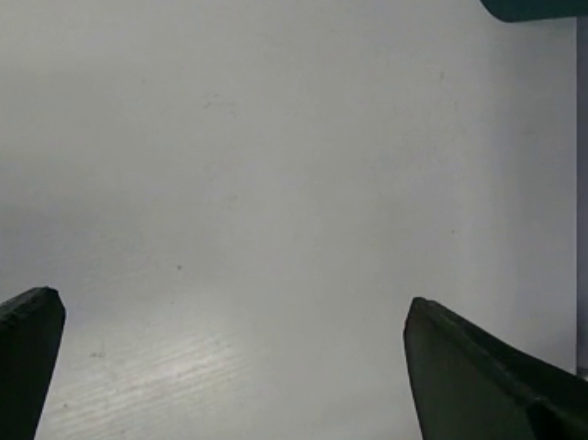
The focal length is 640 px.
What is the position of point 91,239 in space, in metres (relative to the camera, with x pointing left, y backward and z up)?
(0.120, -0.371, -0.011)

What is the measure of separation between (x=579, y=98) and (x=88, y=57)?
27.26 inches

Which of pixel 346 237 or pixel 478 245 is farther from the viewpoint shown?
pixel 478 245

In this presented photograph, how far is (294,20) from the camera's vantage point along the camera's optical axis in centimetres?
46.9

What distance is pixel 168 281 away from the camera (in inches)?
16.11

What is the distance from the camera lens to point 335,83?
1.649 feet

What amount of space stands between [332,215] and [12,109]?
260 millimetres

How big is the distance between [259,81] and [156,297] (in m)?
0.166

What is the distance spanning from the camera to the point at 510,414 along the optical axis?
0.092 metres

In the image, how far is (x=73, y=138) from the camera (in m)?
0.358

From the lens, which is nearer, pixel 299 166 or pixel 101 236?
pixel 101 236

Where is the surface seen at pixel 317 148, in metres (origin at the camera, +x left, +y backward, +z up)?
(-0.018, -0.495, 0.055)

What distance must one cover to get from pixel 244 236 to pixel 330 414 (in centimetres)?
18.2

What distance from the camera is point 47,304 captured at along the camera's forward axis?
13.8cm

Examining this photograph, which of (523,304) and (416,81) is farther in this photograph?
(523,304)

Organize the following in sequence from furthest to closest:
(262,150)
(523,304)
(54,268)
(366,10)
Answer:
(523,304), (366,10), (262,150), (54,268)

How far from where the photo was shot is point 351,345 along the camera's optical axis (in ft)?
1.774

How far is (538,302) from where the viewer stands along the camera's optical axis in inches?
30.26

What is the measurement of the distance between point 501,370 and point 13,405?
8.8 centimetres

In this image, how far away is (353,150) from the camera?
523mm

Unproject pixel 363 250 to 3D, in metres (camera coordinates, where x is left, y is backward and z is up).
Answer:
(-0.057, -0.541, -0.026)

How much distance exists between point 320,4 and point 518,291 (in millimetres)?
420

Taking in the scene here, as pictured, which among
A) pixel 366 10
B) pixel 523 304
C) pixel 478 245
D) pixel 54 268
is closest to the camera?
pixel 54 268
